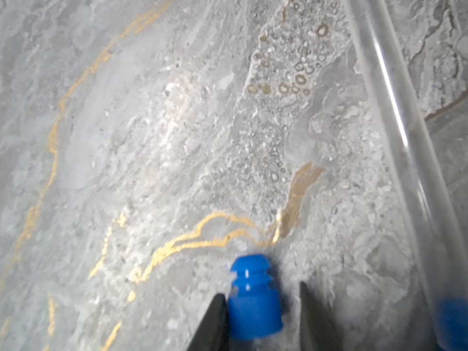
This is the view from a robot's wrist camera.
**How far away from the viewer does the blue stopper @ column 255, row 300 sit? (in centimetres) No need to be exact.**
9

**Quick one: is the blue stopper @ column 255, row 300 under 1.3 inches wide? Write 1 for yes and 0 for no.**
1

